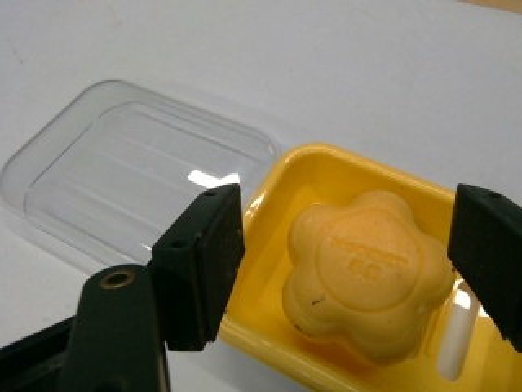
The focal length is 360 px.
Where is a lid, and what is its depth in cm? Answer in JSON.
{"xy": [101, 182], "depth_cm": 19.9}
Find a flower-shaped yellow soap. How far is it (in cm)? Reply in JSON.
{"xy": [371, 281], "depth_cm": 12.1}
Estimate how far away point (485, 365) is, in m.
0.142
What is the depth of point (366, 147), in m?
0.207
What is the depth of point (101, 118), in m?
0.223
